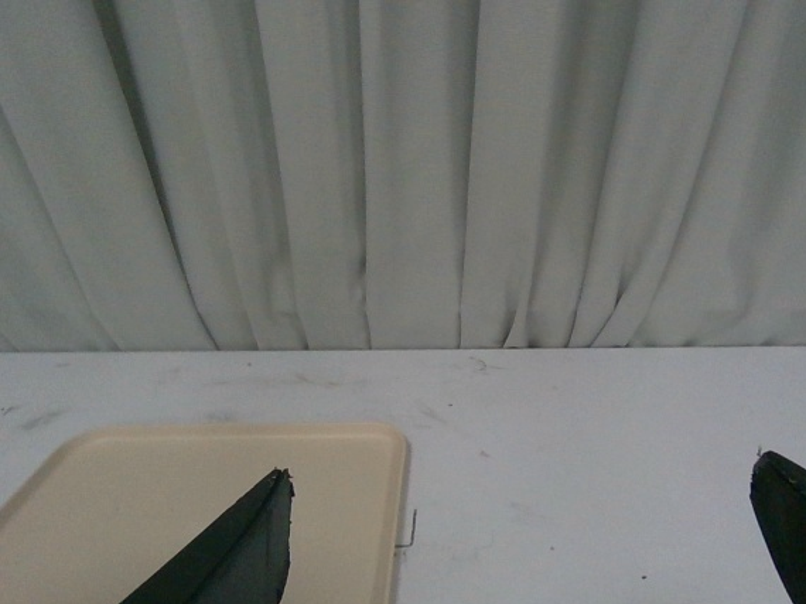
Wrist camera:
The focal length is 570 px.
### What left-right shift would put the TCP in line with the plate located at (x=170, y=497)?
left by 236 millimeters

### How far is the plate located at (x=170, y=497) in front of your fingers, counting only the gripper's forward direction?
approximately 251 millimeters

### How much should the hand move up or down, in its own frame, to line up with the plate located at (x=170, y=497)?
down by 259 millimeters

